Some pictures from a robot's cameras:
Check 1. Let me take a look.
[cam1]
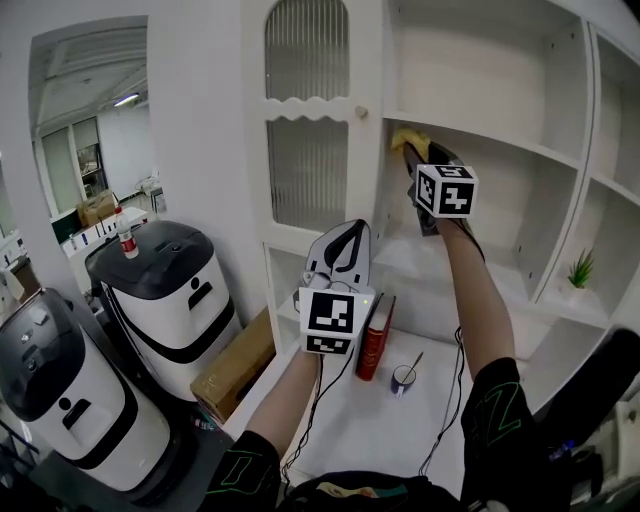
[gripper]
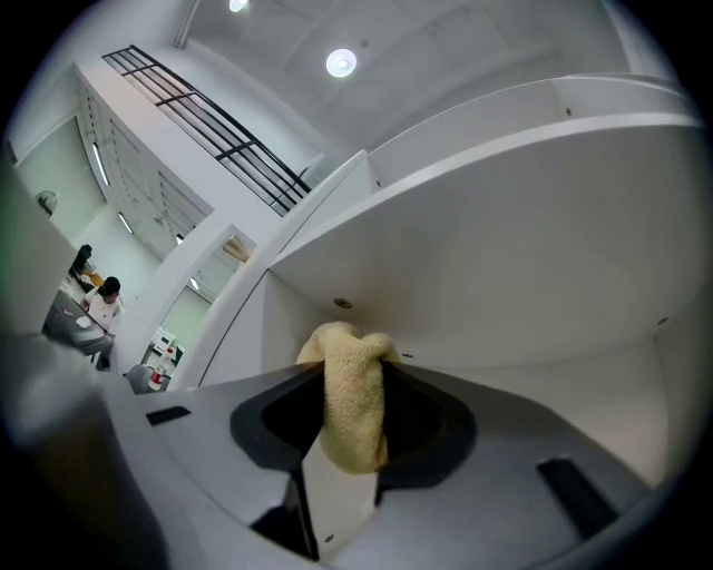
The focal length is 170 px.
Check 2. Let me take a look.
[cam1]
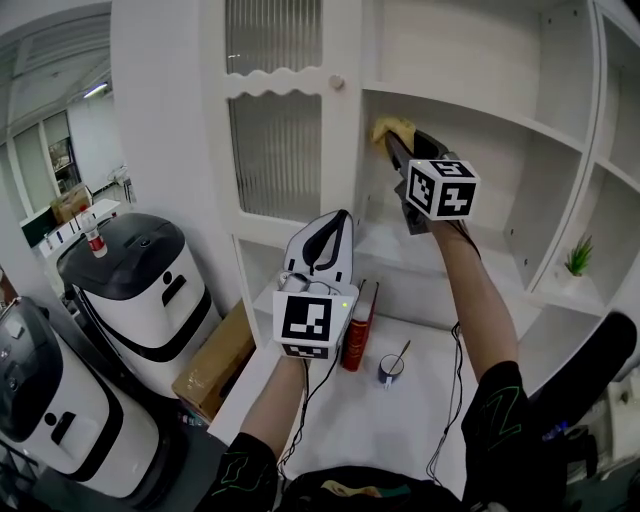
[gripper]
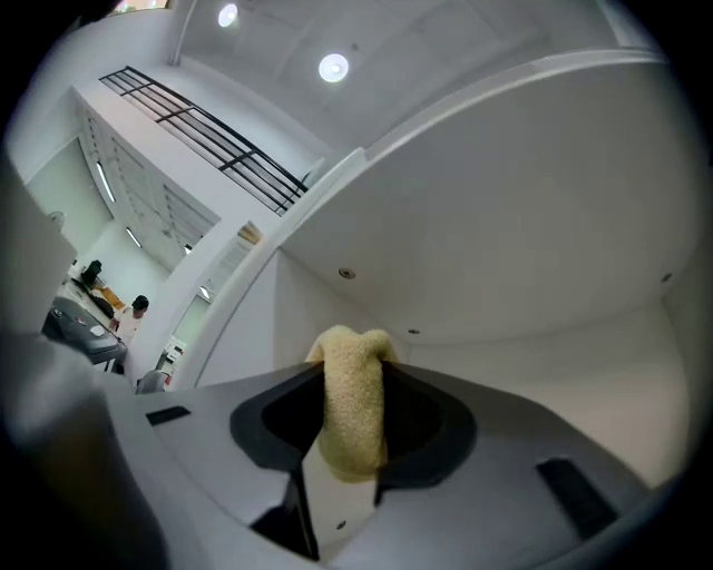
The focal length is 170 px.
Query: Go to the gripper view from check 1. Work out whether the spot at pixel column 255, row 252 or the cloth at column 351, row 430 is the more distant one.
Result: the spot at pixel column 255, row 252
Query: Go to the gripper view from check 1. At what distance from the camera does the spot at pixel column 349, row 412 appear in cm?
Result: 7.3 cm
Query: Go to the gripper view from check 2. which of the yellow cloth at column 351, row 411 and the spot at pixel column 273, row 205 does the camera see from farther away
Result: the spot at pixel column 273, row 205
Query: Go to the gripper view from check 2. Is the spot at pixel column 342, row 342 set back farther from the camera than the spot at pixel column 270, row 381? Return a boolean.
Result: true
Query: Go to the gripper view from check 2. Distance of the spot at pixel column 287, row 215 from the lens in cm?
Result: 15.2 cm
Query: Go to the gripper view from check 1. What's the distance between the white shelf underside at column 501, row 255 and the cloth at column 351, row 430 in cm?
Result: 10.8 cm
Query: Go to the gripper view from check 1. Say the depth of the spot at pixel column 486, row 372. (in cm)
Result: 16.7 cm
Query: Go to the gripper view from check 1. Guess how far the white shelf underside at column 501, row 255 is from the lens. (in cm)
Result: 5.3 cm
